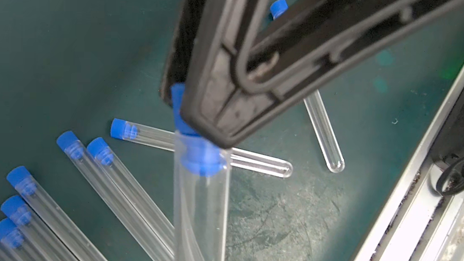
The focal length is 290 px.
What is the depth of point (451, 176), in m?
0.257
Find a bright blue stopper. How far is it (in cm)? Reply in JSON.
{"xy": [19, 176], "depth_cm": 22.7}
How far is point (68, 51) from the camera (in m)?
0.249
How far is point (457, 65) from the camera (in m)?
0.283
